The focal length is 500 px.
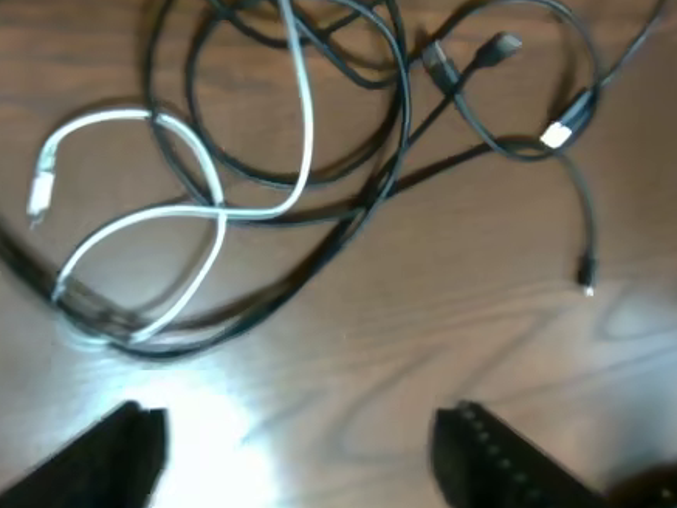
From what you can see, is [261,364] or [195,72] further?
[261,364]

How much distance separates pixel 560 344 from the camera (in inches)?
15.54

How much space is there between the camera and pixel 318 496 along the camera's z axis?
1.066 ft

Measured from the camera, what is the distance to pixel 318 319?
0.302 m

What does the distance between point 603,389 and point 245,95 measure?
0.368 metres

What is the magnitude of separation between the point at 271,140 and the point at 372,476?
0.231m

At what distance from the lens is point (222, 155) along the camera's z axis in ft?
0.849

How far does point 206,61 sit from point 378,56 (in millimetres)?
99

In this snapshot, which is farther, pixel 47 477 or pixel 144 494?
pixel 144 494

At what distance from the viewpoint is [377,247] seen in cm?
31.1

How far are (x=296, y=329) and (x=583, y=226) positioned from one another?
0.231 meters

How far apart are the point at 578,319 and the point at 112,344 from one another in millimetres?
334

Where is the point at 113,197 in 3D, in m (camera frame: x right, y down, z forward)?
(-0.111, -0.028, 0.241)

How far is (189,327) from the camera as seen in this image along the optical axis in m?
0.270

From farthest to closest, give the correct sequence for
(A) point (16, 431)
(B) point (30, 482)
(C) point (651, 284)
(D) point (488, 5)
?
(C) point (651, 284) → (D) point (488, 5) → (A) point (16, 431) → (B) point (30, 482)

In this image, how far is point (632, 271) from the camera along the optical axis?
0.415m

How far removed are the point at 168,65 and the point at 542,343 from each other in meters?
0.319

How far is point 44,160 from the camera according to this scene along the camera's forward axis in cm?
22.5

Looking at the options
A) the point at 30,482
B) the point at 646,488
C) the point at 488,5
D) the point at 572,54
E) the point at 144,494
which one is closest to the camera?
the point at 30,482

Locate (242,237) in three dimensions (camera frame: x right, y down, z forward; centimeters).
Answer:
(-5.3, -0.9, 27.3)

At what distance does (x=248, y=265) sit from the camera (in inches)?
10.93

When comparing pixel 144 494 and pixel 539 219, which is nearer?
pixel 144 494

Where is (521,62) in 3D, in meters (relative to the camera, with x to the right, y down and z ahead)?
(0.117, -0.123, 0.332)
